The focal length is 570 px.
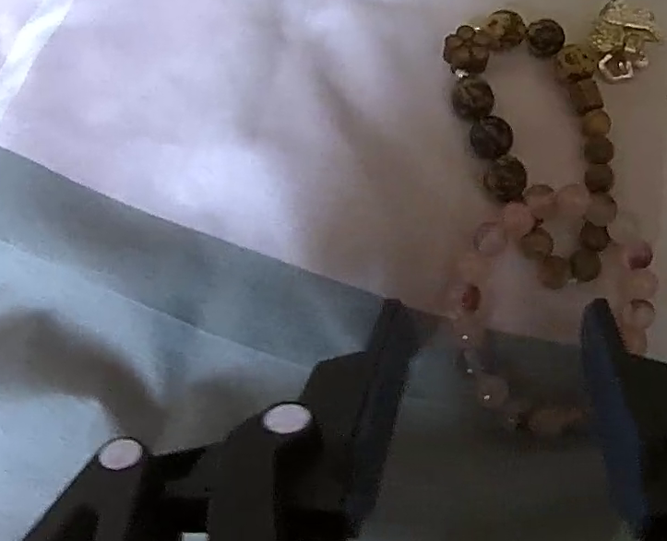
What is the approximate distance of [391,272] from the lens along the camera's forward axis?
13.4 cm

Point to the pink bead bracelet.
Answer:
(546, 249)

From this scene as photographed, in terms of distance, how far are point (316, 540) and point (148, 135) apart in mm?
111

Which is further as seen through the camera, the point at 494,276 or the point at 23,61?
the point at 23,61

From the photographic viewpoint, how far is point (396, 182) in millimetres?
138

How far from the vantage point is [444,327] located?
13.0 centimetres

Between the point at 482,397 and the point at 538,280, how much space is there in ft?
0.104

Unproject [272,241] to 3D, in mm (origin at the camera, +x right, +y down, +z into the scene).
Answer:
(-15, -7, 137)

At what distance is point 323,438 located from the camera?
0.085 meters

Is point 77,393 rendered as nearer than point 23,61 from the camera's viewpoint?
Yes

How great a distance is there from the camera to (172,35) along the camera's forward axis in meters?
0.152

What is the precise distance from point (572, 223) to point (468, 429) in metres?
0.058

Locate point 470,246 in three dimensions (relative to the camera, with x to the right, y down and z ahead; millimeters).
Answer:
(33, -6, 134)

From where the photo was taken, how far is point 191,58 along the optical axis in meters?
0.150

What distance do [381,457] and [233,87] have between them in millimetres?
102

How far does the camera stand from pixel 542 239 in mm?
132

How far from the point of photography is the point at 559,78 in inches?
5.55
